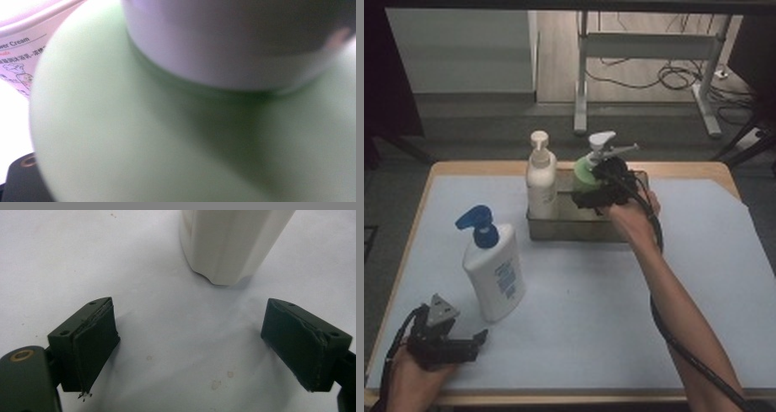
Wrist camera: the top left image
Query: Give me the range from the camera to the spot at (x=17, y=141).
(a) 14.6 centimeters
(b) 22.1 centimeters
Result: b
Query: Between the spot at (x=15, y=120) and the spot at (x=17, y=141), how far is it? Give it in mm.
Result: 32 millimeters
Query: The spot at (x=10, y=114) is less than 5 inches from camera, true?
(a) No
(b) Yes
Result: a
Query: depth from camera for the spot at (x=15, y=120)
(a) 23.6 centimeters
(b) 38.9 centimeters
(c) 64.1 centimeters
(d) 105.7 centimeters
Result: a
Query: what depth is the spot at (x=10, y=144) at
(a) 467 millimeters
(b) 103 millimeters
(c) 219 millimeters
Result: c
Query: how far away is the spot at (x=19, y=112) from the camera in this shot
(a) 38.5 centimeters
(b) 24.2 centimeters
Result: b
